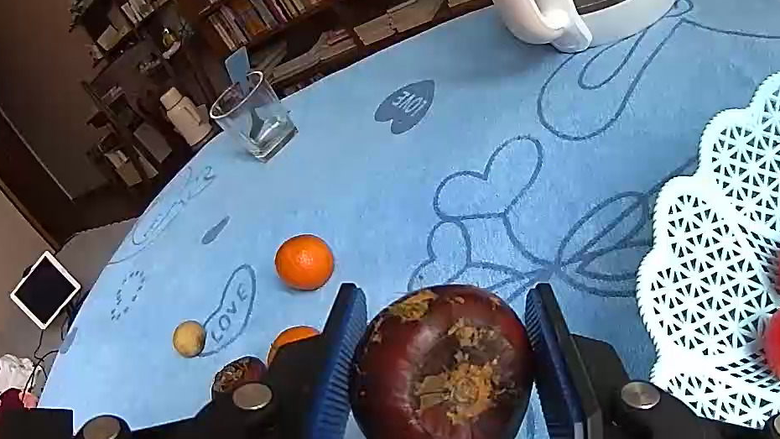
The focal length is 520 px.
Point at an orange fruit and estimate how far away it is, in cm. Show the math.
Pixel: (304, 262)
Edge pixels: (284, 242), (324, 282)
Apparent span = √((324 − 284)² + (282 − 242)²) = 57 px
Physical span ≈ 3.7 cm
Distance = focal length × physical span / apparent span = 520 × 3.7 / 57 = 33.8 cm
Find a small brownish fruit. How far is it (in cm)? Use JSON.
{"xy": [439, 379], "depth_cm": 9.4}
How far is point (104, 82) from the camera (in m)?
1.953
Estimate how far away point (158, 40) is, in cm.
265.0
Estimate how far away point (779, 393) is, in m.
0.144
